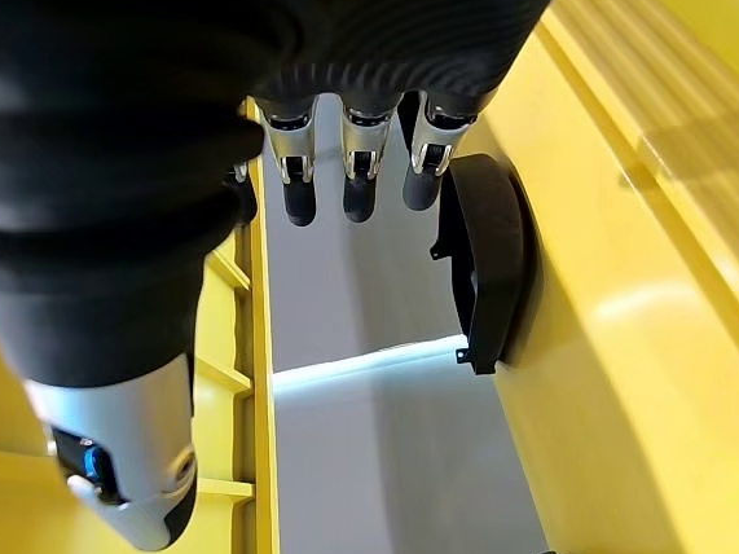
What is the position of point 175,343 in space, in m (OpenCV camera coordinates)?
(-0.031, 0.011, 0.063)

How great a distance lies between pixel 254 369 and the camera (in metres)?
0.525

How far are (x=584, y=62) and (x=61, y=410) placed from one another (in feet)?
0.662

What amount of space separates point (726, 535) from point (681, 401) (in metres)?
0.047

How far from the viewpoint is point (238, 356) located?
0.519 meters

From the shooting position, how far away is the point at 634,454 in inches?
7.80

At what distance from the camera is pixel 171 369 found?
65 mm

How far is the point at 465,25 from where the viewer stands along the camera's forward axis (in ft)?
0.244

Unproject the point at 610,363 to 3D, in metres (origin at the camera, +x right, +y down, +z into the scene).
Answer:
(0.113, 0.041, 0.200)

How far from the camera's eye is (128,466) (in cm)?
6.8

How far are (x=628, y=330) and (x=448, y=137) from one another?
0.115 metres

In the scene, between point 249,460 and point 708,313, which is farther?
point 249,460

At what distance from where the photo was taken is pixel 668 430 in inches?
6.62

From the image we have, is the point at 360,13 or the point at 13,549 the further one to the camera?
the point at 13,549

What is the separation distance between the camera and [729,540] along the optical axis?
14.5 cm

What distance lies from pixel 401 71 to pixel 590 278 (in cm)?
15.5

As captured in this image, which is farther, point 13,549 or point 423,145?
point 13,549
